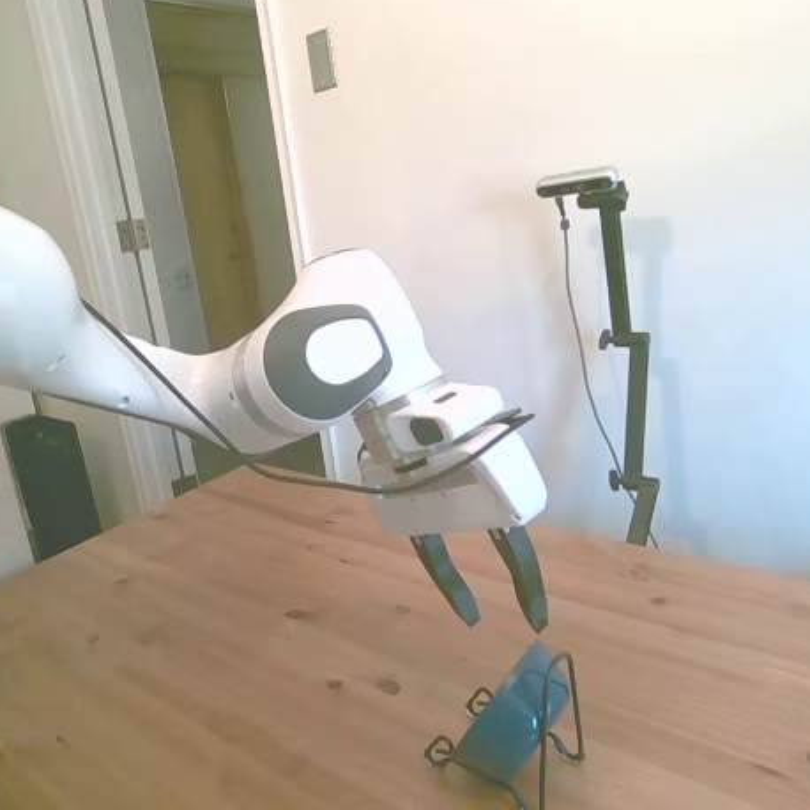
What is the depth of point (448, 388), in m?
0.583
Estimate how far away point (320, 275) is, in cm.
56.1
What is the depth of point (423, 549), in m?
0.643
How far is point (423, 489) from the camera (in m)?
0.596
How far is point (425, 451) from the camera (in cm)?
55.8
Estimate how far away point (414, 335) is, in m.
0.580
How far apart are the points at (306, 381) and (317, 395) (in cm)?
1.3
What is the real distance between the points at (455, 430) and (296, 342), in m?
0.136
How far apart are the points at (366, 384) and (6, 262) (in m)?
0.255
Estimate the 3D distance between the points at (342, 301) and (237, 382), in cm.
10.5
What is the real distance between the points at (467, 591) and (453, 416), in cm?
20.8
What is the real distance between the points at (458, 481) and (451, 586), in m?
0.133
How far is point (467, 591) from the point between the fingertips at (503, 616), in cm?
4.5
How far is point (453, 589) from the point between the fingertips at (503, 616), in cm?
5.1
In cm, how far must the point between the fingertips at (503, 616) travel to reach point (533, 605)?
5.2
